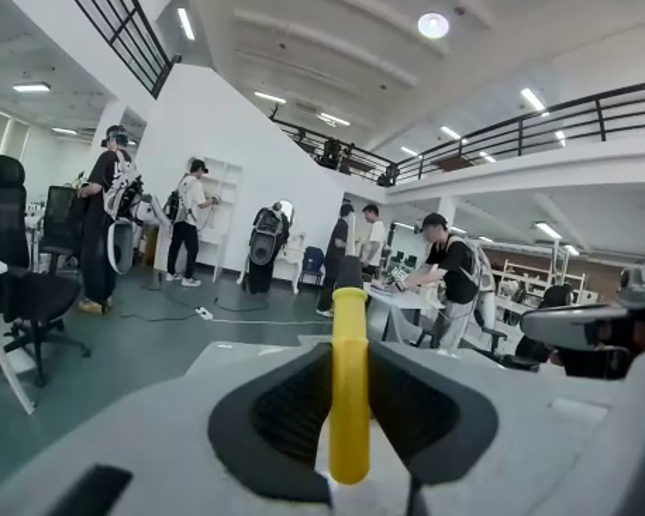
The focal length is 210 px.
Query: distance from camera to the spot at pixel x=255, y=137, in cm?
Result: 342.9 centimetres
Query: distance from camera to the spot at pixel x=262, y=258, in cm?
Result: 287.1 centimetres
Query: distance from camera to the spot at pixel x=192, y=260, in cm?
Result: 289.8 centimetres
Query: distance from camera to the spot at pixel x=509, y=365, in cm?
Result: 109.6 centimetres
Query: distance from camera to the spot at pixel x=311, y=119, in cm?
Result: 775.1 centimetres
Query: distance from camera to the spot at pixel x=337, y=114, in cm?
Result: 727.3 centimetres
